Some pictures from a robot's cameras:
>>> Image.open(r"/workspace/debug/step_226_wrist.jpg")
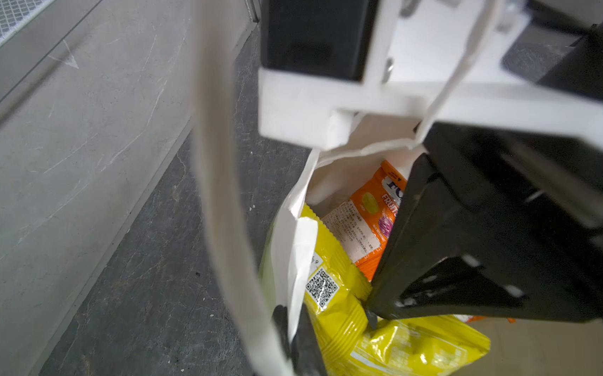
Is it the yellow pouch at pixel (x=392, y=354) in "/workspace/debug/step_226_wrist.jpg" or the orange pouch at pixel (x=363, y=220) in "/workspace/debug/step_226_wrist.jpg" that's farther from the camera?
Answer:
The orange pouch
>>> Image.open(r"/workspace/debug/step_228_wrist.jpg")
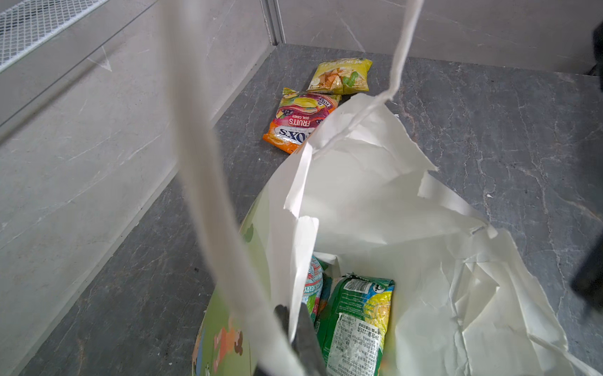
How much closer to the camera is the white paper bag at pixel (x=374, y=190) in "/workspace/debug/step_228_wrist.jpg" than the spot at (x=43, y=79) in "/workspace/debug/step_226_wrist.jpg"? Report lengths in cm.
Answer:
9.2 cm
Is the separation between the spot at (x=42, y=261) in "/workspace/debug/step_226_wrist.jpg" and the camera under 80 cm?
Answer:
Yes
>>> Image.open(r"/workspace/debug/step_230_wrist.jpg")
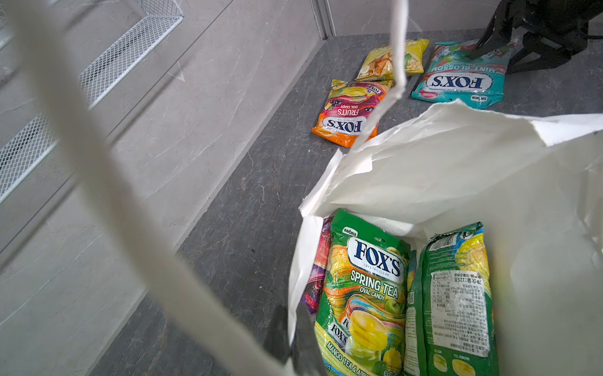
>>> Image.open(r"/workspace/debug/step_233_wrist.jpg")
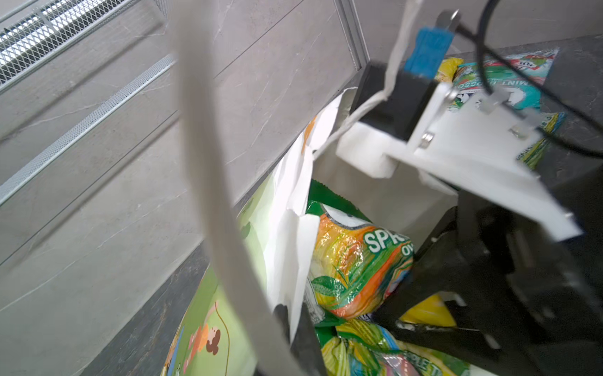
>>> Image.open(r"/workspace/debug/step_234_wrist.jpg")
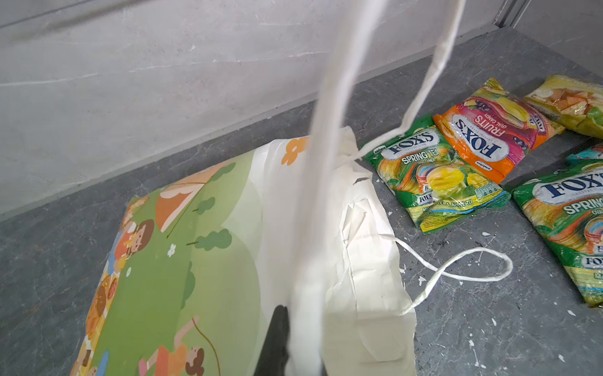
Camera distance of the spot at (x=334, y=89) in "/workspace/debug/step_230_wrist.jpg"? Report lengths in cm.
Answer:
52.4 cm
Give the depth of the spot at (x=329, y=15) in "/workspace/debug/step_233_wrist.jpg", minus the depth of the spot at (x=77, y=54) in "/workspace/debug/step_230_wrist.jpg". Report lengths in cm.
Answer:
32.0 cm
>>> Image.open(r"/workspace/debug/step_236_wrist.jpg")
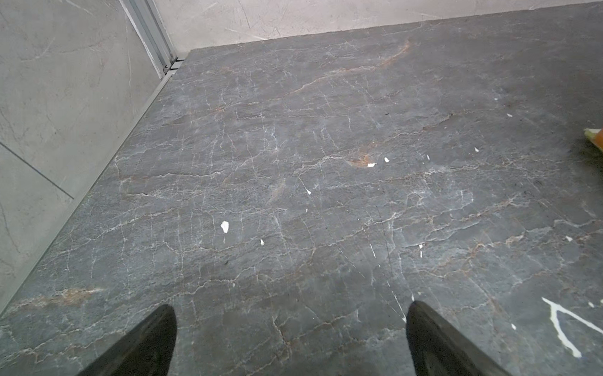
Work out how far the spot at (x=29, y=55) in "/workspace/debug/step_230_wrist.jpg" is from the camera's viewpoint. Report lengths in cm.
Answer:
28.6 cm
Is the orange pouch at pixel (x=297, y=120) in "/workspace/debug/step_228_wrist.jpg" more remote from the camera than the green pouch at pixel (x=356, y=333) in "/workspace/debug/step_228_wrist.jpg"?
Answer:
Yes
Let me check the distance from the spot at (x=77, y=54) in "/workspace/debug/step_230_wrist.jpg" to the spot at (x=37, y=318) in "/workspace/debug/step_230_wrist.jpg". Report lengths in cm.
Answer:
40.1 cm
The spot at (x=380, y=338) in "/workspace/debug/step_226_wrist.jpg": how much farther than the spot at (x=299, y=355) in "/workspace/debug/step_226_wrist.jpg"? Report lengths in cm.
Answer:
5.7 cm
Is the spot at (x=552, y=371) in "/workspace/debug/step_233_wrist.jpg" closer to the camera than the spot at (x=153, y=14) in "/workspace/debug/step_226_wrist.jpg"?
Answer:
Yes
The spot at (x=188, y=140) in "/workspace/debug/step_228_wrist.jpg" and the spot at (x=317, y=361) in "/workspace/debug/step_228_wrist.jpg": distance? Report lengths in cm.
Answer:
53.5 cm
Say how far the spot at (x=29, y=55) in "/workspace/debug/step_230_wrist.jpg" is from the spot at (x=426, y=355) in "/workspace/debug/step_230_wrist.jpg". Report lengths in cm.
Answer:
53.9 cm
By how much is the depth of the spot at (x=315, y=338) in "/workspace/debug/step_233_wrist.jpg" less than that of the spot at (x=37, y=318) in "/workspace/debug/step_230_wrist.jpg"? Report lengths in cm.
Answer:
30.3 cm
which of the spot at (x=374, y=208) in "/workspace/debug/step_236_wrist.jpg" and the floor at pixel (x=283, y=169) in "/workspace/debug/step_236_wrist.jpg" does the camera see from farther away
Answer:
The floor at pixel (x=283, y=169) in "/workspace/debug/step_236_wrist.jpg"
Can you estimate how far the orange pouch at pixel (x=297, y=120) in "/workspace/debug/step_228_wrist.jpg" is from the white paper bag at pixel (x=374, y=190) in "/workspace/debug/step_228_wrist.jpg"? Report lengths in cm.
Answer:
31.3 cm
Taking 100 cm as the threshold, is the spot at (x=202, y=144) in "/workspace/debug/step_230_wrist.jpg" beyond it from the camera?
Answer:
No
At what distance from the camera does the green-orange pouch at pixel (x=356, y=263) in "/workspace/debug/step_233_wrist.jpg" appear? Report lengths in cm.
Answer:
12.7 cm
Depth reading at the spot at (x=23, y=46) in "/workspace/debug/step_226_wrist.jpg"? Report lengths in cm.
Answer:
27.2 cm
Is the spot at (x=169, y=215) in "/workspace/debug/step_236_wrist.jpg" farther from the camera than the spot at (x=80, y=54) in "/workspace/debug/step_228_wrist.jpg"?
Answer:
No
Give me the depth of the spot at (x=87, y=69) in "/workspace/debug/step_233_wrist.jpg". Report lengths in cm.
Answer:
37.3 cm
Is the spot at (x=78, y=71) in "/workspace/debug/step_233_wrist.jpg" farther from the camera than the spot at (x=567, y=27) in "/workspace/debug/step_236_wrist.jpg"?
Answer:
Yes
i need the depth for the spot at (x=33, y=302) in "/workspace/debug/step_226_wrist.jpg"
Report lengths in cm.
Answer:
34.7 cm
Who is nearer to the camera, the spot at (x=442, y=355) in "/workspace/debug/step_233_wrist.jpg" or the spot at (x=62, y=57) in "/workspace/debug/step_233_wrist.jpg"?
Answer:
The spot at (x=442, y=355) in "/workspace/debug/step_233_wrist.jpg"
